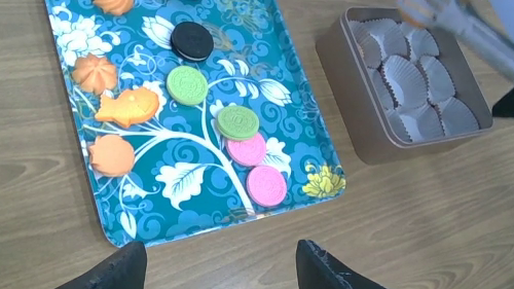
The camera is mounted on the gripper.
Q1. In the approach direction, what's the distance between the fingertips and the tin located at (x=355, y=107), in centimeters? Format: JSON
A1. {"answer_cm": 30.5}

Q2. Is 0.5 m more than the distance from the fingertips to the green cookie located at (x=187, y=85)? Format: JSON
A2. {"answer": true}

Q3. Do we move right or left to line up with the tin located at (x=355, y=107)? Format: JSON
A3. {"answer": "right"}

